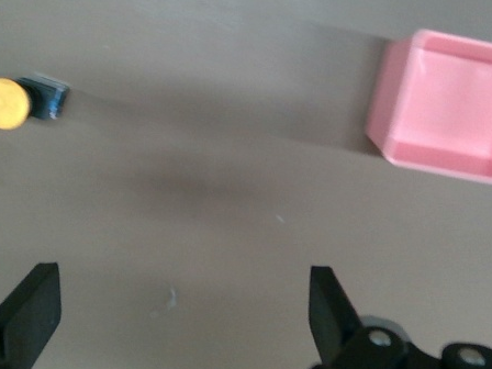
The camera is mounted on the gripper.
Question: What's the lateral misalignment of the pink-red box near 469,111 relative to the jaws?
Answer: Just about 25.8cm to the right.

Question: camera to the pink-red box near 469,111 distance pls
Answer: It's about 41.0cm away.

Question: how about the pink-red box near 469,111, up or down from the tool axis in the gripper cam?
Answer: Nudge it up.

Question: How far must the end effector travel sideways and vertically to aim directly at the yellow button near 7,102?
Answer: Move the gripper 14.7cm to the left and 5.6cm up.

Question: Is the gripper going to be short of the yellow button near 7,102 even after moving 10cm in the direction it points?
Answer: Yep.

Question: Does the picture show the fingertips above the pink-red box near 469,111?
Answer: Nope.

